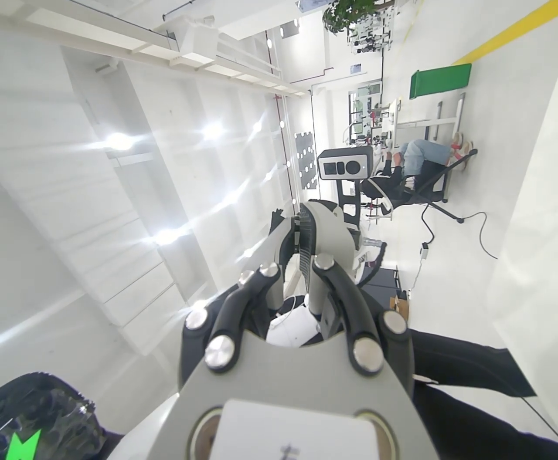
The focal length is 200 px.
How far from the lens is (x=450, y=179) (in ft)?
7.255

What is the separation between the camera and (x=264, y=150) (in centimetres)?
717.8

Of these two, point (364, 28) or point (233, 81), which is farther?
point (233, 81)

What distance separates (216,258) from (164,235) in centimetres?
146.9

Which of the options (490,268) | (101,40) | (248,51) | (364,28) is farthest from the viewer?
(248,51)

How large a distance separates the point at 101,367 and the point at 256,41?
31.547ft

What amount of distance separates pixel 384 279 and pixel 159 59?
26.004 ft

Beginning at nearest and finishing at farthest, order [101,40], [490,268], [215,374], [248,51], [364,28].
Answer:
[215,374] < [490,268] < [101,40] < [364,28] < [248,51]

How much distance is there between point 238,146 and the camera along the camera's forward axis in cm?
633.3

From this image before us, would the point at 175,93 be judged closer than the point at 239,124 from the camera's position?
Yes

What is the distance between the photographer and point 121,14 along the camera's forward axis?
4085mm

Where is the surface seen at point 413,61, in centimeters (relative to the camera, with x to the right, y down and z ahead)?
(217.9, -285.2, 360.0)

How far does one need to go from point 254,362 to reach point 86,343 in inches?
247.34

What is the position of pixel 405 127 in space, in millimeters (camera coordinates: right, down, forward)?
(1339, -1074, 2370)

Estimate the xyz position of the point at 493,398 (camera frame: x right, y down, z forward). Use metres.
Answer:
(1.394, 1.294, 1.355)

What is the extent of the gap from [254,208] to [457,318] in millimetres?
5870

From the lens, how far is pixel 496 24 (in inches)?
56.92

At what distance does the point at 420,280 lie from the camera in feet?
10.873

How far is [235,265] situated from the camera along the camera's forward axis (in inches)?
243.62

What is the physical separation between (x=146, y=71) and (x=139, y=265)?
4.545 m

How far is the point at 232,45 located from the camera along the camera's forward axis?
5.557 metres

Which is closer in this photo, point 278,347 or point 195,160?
point 278,347

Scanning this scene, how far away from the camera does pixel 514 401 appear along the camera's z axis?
1.176 meters
